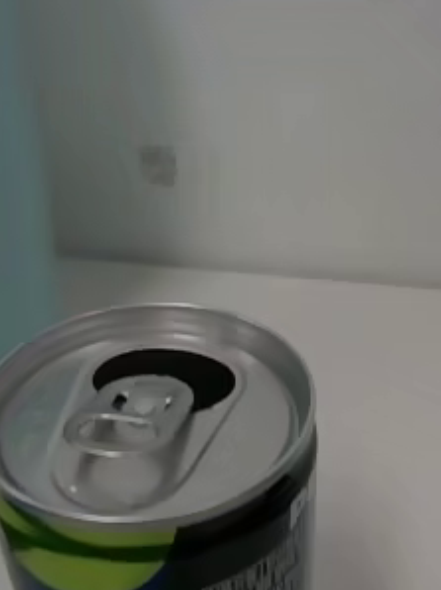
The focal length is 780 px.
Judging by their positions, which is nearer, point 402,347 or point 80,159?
point 402,347

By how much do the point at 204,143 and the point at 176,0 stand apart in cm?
5.8

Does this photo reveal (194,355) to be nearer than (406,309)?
Yes

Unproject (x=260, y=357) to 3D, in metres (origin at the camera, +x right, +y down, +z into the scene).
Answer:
(0.006, 0.010, 0.126)

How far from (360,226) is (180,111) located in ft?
0.298

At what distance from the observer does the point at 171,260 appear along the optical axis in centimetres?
37.2

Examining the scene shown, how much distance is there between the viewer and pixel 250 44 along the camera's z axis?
1.028 feet

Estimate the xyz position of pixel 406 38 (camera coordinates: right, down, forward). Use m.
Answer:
(0.069, -0.095, 0.299)

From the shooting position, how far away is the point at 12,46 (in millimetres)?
249

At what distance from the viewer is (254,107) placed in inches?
12.80

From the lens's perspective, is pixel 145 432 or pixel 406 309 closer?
pixel 145 432

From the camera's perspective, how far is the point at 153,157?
0.347m

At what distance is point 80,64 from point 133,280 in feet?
0.316

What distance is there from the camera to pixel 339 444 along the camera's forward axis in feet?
0.845

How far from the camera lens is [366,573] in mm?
211

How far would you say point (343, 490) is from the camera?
23.9 cm

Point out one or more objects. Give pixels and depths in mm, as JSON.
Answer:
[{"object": "can", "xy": [157, 581], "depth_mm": 101}]

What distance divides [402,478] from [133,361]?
0.143m
